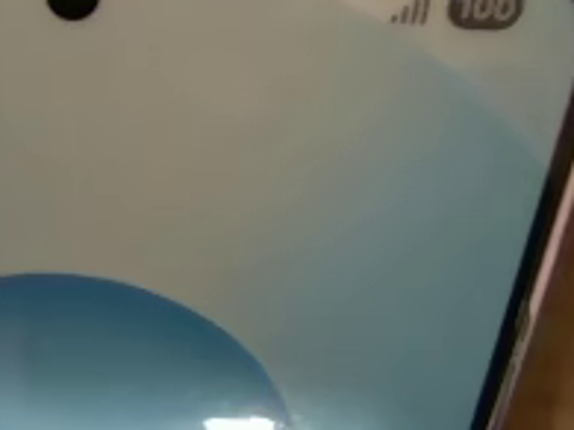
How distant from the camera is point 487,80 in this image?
2.85 inches

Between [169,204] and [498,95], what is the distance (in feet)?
0.08

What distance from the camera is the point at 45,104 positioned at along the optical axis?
6.5 cm

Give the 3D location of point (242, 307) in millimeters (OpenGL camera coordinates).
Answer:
(-4, -7, -75)

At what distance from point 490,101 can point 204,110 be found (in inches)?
0.80

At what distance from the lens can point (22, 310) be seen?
0.235ft

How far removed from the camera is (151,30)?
0.07 metres

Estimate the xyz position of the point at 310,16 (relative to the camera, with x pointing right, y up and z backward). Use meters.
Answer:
(0.001, 0.013, -0.067)

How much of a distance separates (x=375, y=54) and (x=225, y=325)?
23 mm

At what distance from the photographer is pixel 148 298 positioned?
0.240 ft

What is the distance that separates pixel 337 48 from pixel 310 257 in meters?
0.02

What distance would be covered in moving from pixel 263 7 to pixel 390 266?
23mm

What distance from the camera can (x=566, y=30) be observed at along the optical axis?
74mm

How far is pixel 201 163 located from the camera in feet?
0.23

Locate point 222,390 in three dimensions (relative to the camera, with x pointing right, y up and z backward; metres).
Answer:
(-0.005, -0.014, -0.078)

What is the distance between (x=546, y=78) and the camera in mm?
74

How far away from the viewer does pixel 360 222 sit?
0.244 feet

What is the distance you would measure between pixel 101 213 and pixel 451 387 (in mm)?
33
